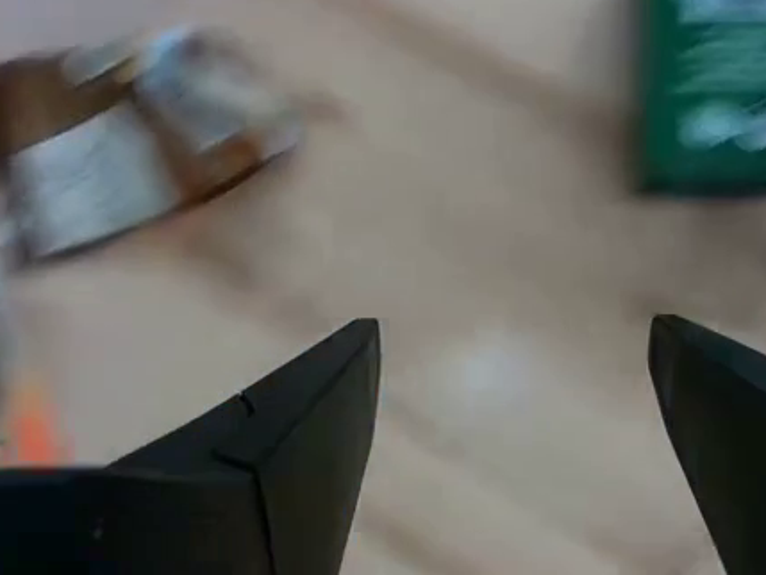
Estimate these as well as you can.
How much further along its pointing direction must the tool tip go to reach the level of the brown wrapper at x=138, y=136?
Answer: 9.6 cm
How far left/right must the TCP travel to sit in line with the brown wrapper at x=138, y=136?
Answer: 12.1 cm to the left
